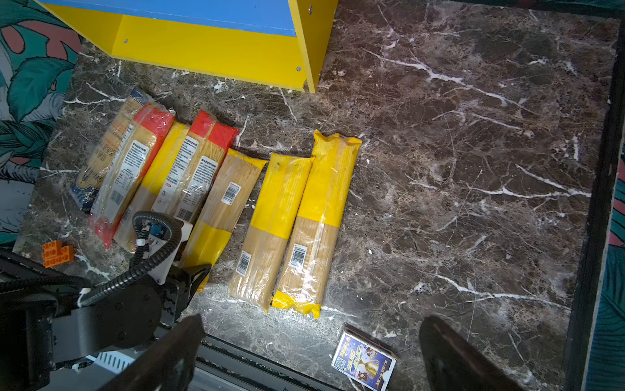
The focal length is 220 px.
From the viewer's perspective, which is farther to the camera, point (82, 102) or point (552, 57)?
point (82, 102)

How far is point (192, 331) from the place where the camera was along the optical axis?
87 mm

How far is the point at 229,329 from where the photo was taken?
1.385 ft

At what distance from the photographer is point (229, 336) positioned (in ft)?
1.381

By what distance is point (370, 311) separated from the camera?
1.280 ft

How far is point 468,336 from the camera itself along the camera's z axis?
0.365 m

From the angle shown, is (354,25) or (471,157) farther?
(354,25)

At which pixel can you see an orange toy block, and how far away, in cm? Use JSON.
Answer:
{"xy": [57, 252], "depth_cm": 47.4}

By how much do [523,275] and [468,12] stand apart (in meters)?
0.456

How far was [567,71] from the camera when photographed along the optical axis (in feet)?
1.257

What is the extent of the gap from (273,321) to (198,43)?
57.2cm

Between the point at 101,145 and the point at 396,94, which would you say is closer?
the point at 396,94

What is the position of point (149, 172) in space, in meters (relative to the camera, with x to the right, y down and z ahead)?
(-0.323, -0.054, 0.444)

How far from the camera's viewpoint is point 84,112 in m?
0.523

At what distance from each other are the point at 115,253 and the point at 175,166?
234mm

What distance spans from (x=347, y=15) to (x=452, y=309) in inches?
22.05

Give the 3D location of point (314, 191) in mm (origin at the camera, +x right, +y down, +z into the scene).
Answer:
(10, -17, 397)

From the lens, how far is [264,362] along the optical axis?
16.04 inches
